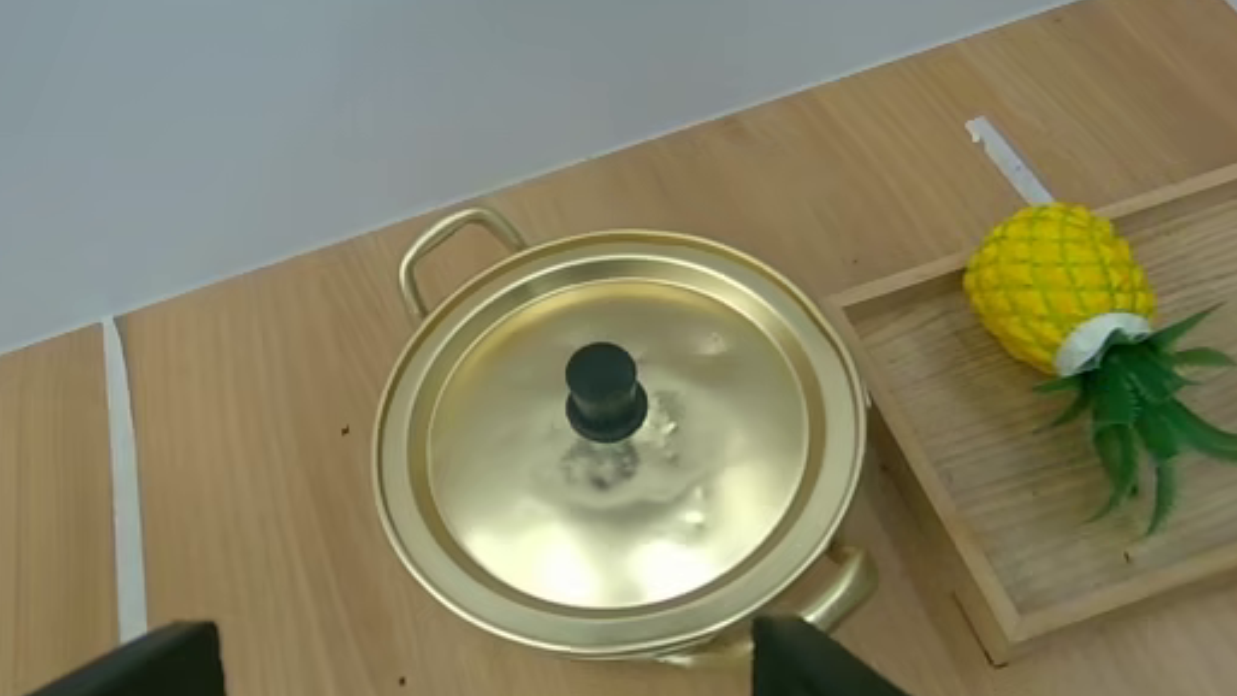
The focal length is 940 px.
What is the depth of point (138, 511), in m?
0.420
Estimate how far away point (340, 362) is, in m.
0.449
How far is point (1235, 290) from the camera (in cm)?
39.2
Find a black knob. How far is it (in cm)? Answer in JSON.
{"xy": [610, 388], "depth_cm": 30.1}
